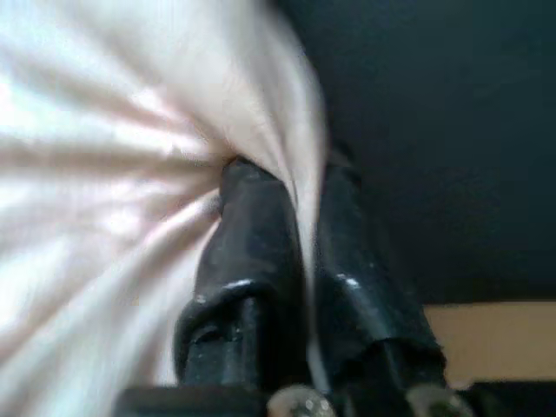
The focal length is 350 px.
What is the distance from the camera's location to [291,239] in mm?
58

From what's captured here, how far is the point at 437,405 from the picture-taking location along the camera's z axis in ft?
0.186

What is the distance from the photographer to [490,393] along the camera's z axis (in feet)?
0.188

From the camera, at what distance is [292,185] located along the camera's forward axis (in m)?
0.065

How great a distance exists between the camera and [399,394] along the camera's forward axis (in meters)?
0.061

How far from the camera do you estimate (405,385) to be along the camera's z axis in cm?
6.8

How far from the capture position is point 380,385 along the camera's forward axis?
65 millimetres

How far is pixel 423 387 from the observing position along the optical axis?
0.061 m
